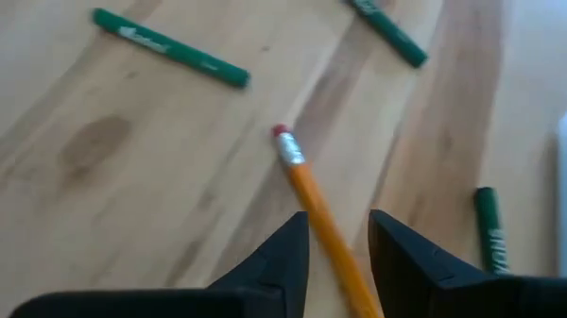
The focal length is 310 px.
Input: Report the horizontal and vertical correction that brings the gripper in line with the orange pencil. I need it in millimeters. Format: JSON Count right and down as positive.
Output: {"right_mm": 9, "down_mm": 29}
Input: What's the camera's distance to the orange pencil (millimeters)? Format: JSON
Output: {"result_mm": 113}
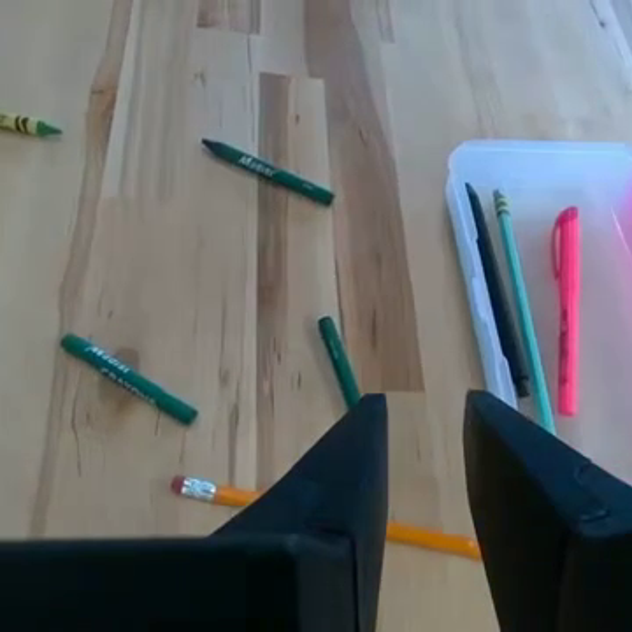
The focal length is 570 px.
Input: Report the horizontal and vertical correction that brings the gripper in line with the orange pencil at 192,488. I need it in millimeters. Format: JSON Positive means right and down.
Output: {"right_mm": -90, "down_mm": 106}
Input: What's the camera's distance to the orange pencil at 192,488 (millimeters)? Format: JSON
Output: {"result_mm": 256}
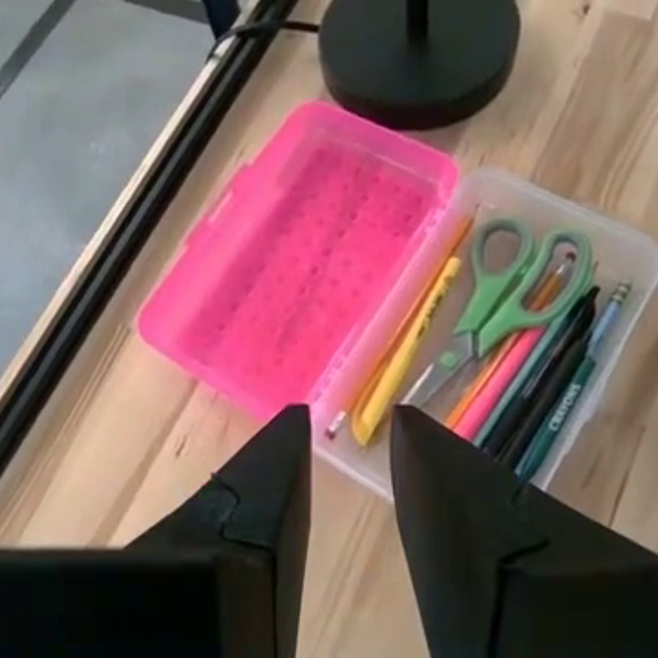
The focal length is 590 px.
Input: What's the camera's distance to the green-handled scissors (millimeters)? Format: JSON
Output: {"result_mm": 373}
